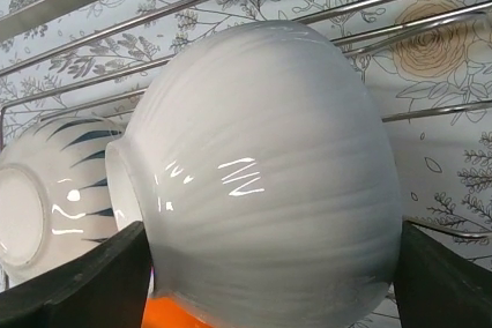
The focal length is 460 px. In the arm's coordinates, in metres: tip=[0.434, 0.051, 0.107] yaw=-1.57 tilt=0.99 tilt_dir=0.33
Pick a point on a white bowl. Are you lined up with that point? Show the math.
White bowl: at (267, 193)
Spot straight below the gripper: (274, 232)
Gap right in the image ≈ 0.013 m
Gap up in the image ≈ 0.012 m
Image right, in the arm's axes = (cos(yaw), sin(yaw)) = (cos(-1.57), sin(-1.57)) = (0.001, -1.000)
Image up, in the arm's axes = (-sin(yaw), cos(yaw)) = (1.000, 0.001)
Move = gap right · image right + gap up · image up = 0.013 · (0.001, -1.000) + 0.012 · (1.000, 0.001) = (0.012, -0.013) m
New position = tip + move = (0.434, 0.051) + (0.012, -0.013) = (0.446, 0.038) m
Length of the move = √(0.012² + (-0.013)²) = 0.018 m
Lined up (within 0.02 m)? 0.018 < 0.02, so yes
